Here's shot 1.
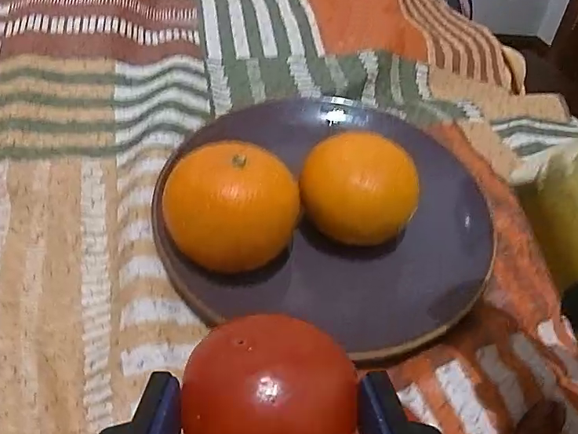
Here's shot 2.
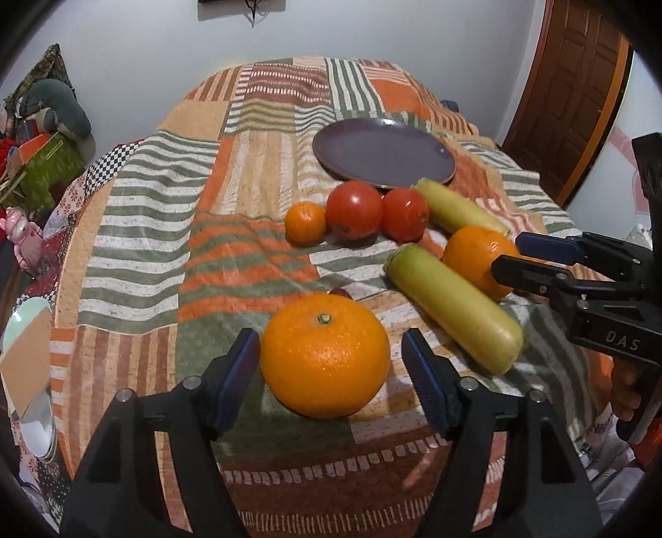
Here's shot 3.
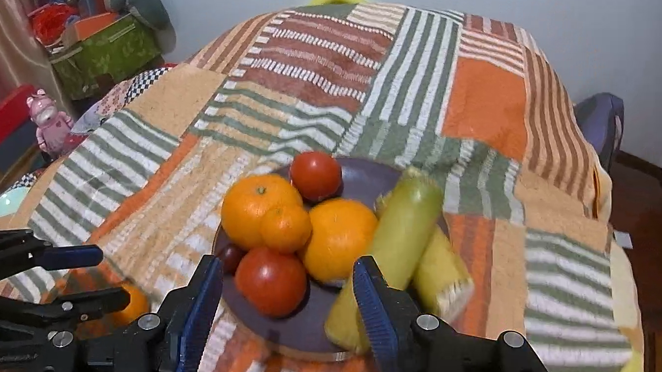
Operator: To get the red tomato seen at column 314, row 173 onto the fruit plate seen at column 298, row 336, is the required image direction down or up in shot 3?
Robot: Down
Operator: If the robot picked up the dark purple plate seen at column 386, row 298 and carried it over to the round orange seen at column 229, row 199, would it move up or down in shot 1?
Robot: Up
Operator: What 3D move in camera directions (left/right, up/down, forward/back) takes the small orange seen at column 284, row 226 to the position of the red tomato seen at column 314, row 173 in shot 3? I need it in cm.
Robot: 2.6 cm right, 3.8 cm up and 6.5 cm forward
